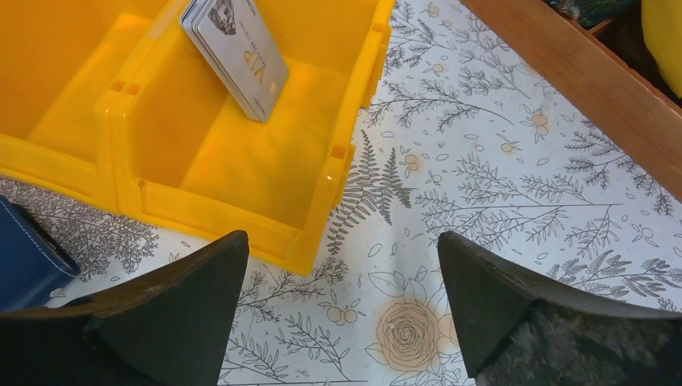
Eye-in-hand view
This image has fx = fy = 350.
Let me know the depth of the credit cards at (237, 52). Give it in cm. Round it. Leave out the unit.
23
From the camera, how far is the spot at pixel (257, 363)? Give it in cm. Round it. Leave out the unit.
21
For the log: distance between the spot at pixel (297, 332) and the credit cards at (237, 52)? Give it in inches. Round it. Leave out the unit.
7
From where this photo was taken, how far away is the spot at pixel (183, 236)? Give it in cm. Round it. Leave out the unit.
23
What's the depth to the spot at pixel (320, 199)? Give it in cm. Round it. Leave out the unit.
18
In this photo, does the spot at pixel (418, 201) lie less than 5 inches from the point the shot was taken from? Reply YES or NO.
NO
